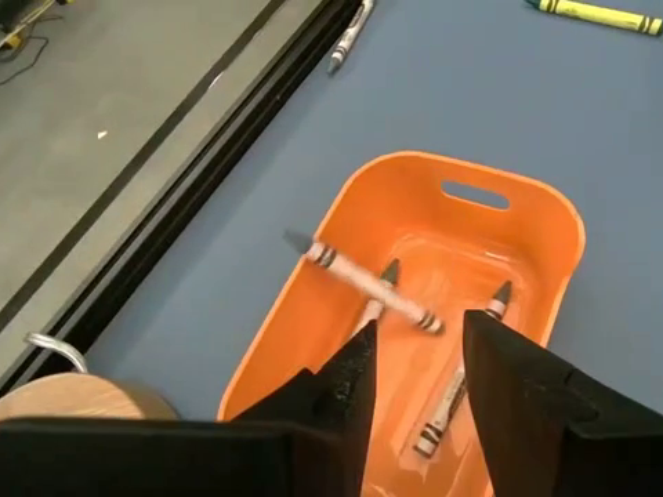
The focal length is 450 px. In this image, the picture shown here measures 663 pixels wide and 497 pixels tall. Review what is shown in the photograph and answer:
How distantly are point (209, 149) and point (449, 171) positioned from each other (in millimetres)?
180

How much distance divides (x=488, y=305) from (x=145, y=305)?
0.204 metres

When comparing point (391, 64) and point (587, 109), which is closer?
point (587, 109)

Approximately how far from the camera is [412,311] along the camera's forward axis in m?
0.216

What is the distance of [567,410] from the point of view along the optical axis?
2.27 inches

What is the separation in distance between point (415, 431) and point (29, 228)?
185.1cm

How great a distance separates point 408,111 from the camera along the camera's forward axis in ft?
0.959

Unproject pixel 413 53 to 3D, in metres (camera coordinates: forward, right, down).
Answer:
(0.315, 0.059, -0.139)

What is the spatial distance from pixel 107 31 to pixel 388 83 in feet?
7.691

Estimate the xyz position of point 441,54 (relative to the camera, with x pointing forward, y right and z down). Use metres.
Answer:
(0.307, 0.077, -0.135)

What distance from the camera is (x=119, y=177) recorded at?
5.420ft

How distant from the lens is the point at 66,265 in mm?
1523

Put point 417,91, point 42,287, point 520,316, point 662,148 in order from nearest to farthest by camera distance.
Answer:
1. point 520,316
2. point 662,148
3. point 417,91
4. point 42,287

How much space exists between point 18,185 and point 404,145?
1987 millimetres

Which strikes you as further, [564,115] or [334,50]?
[334,50]

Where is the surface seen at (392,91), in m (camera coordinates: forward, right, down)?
(0.304, 0.042, -0.107)

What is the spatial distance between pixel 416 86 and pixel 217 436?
11.84 inches

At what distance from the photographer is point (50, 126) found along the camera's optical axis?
194.2 cm

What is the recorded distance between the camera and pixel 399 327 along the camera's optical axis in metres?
0.224

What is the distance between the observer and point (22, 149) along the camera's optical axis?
1926 millimetres

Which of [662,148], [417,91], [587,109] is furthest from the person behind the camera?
[417,91]

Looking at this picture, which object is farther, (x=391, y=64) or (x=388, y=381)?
(x=391, y=64)

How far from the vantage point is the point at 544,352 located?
0.254ft
